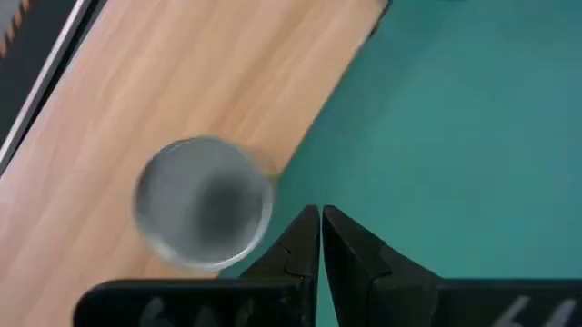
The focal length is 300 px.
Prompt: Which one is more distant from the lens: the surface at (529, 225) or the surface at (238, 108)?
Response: surface at (529, 225)

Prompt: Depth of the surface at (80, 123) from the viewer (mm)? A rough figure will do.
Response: 242

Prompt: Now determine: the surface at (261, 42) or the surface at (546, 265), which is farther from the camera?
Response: surface at (546, 265)

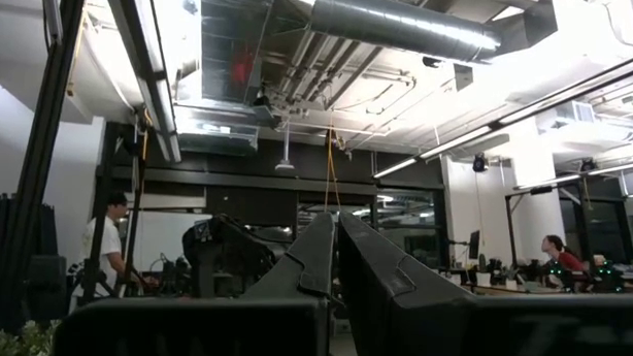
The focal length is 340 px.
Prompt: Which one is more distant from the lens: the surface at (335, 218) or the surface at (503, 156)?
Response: surface at (503, 156)

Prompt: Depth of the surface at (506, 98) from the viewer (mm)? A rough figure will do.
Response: 3708

